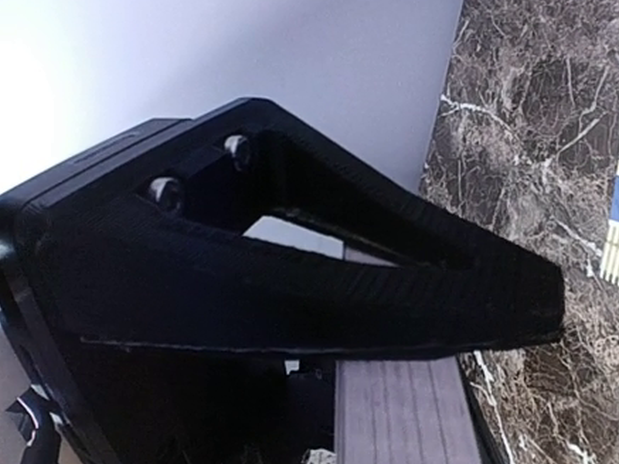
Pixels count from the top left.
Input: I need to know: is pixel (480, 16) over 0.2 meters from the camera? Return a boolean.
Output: True
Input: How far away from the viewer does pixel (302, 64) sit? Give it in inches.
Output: 20.7 inches.
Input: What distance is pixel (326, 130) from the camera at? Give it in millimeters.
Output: 567 millimeters.
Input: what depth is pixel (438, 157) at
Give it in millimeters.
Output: 516 millimeters.
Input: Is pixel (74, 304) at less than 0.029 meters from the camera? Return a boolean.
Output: False
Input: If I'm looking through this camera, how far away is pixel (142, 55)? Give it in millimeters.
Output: 505 millimeters.
